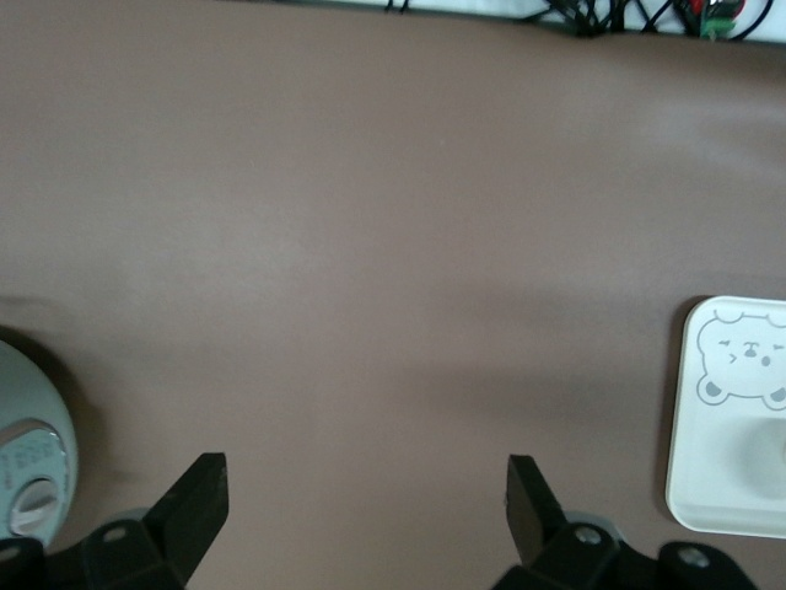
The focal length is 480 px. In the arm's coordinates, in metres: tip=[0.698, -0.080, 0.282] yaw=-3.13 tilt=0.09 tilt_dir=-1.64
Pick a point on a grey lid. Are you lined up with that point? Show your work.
Grey lid: at (23, 456)
Spot straight below the gripper: (384, 367)
Offset right in the picture ≈ -0.275 m
Offset up in the picture ≈ -0.051 m
Picture right, in the arm's axes = (cos(yaw), sin(yaw)) = (cos(-3.13), sin(-3.13)) = (-1.000, -0.012)
Picture up, in the arm's axes = (-sin(yaw), cos(yaw)) = (0.012, -1.000)
Move = offset right * picture right + offset up * picture up = -0.275 * (-1.000, -0.012) + (-0.051) * (0.012, -1.000) = (0.274, 0.054) m
Target = tip + move = (0.698, -0.080) + (0.274, 0.054) = (0.972, -0.026) m
Distance to move = sqrt(0.274^2 + 0.054^2) = 0.279 m
Lined up (within 0.02 m)? 0.279 >= 0.02, so no
